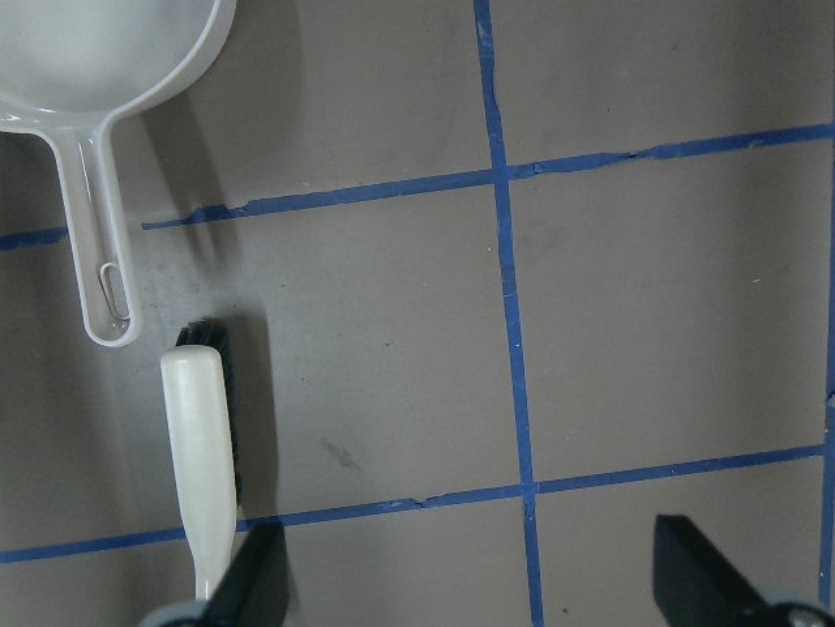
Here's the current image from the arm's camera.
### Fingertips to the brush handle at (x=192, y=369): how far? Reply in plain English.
Straight-line range from the fingertips to the brush handle at (x=192, y=369): 27.5 centimetres.

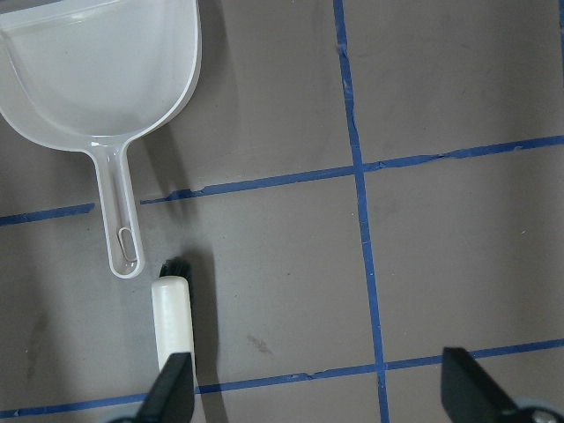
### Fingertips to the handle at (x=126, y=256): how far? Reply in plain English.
Straight-line range from the fingertips to the handle at (x=126, y=256): 28.6 centimetres.

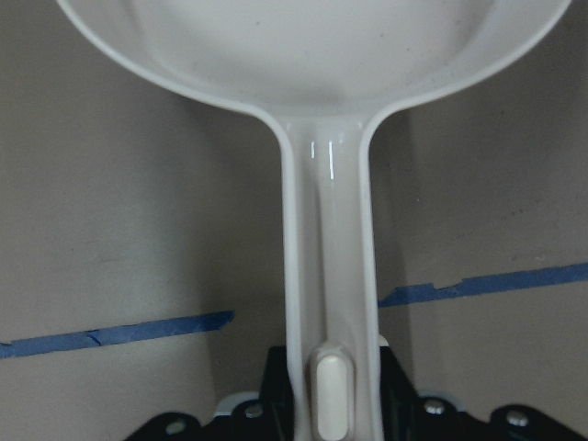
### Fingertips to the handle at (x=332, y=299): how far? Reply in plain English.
Straight-line range from the fingertips to the handle at (x=332, y=299): 2.8 centimetres.

